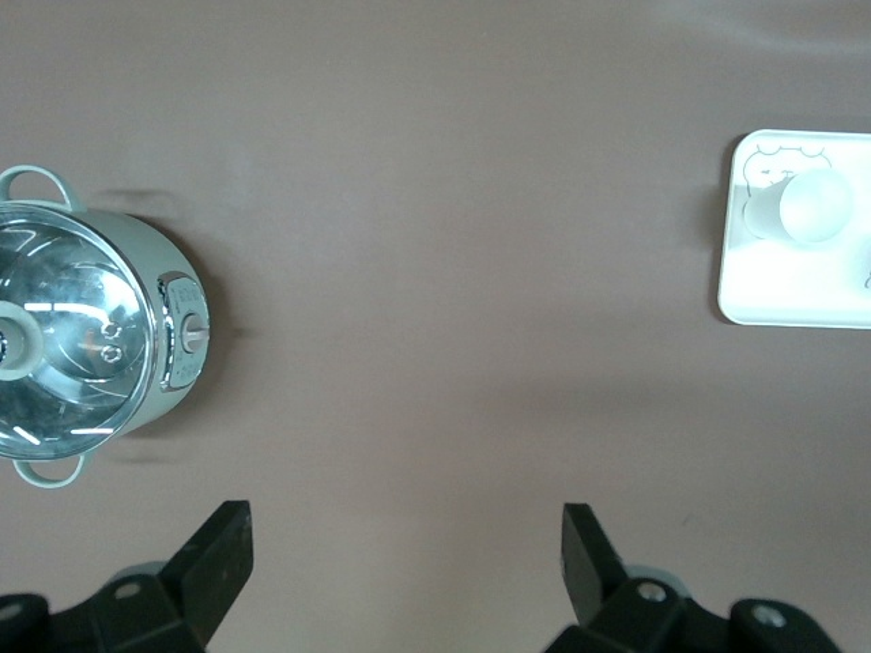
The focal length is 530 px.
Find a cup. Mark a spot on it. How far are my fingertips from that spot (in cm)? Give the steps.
Where the fingertips would meet: at (406, 531), depth: about 16.4 cm
Cup: at (806, 210), depth: about 52.3 cm
Forward = object depth - fingertip depth = 52.3 - 16.4 = 35.9 cm
Right of the fingertips: about 37.7 cm
Down from the fingertips: about -18.5 cm
Straight-line distance = sqrt(forward^2 + right^2 + down^2) = sqrt(35.9^2 + 37.7^2 + (-18.5)^2) = 55.2 cm
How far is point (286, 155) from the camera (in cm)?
59.9
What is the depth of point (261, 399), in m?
0.64
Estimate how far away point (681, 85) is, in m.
0.59
